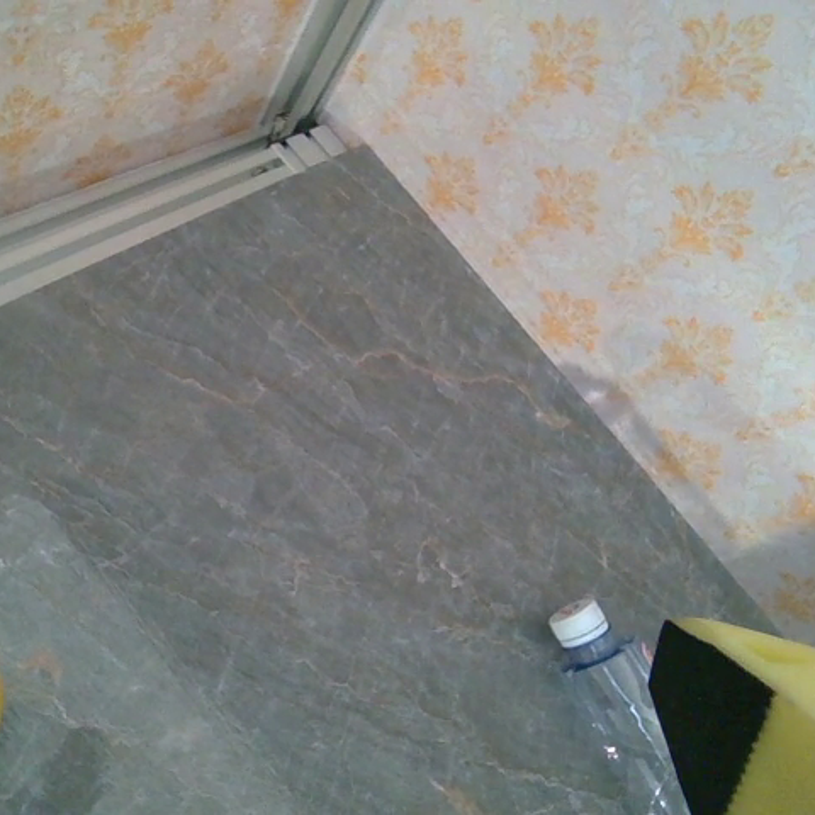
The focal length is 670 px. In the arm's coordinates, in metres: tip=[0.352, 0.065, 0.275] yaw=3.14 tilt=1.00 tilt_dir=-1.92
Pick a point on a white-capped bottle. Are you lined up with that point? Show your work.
White-capped bottle: at (603, 654)
Where the gripper would land, going straight down: (62, 717)
Offset right in the picture ≈ 0.297 m
Offset up in the picture ≈ 0.034 m
Picture right, in the arm's axes = (cos(yaw), sin(yaw)) = (cos(3.14), sin(3.14)) = (-1.000, 0.002)
Picture up, in the arm's axes = (-sin(yaw), cos(yaw)) = (-0.002, -1.000)
Move = offset right × picture right + offset up × picture up = 0.297 × (-1.000, 0.002) + 0.034 × (-0.002, -1.000) = (-0.297, -0.033) m
Goal = tip + move = (0.352, 0.065) + (-0.297, -0.033) = (0.055, 0.032) m
Distance to move = √((-0.297)² + (-0.033)²) = 0.299 m
Lined up (within 0.02 m)? 0.299 ≥ 0.02, so no
